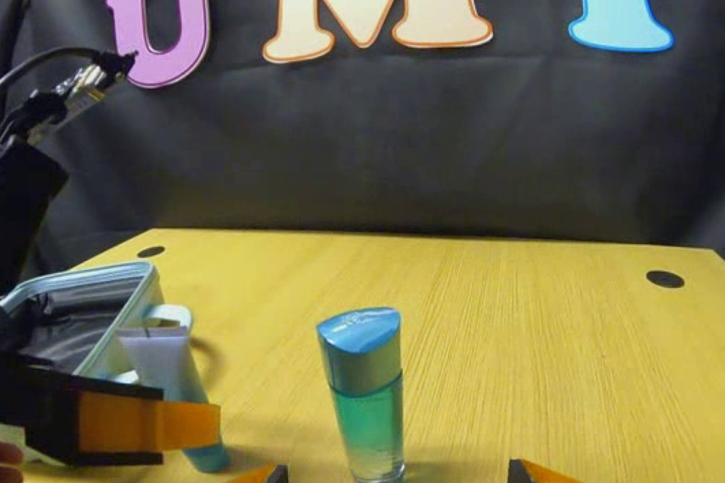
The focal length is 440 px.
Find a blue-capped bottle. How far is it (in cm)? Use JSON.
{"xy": [359, 333], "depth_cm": 21.5}
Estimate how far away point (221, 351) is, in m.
0.447
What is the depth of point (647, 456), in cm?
27.8
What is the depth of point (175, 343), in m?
0.241
